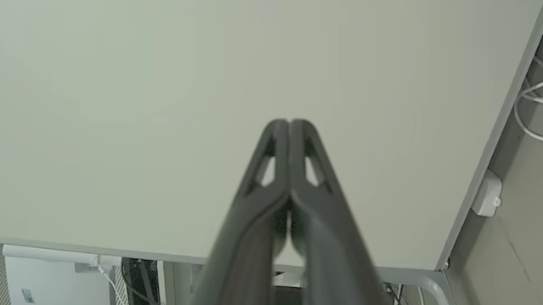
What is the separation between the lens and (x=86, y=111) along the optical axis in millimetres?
790

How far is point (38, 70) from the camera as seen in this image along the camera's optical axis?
742 mm

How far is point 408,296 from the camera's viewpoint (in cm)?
137.9

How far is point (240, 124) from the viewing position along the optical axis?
79.5cm

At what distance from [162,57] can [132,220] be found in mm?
401

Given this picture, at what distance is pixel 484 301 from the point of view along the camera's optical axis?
927 millimetres

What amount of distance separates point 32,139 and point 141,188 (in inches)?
8.97

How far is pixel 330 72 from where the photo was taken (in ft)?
2.386

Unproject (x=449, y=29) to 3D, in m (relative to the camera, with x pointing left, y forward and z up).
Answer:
(-0.303, 0.673, 0.209)

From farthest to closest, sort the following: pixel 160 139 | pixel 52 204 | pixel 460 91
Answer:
pixel 52 204 > pixel 160 139 > pixel 460 91

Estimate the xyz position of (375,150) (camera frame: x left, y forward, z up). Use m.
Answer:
(-0.206, 0.819, 0.004)

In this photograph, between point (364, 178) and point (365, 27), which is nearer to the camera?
point (365, 27)

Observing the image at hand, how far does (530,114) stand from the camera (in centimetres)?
78.3

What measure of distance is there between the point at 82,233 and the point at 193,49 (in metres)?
0.527

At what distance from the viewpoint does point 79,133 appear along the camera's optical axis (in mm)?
818

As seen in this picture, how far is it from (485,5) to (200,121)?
0.544 meters

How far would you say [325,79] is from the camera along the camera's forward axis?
734mm

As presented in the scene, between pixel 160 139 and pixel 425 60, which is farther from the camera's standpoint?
pixel 160 139

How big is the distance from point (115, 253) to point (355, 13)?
761 mm

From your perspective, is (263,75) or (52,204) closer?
(263,75)

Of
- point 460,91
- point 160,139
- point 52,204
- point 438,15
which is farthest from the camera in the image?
point 52,204

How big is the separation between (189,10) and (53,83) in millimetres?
295

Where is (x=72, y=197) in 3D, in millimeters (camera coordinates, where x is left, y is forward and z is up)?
(422, 912, -94)
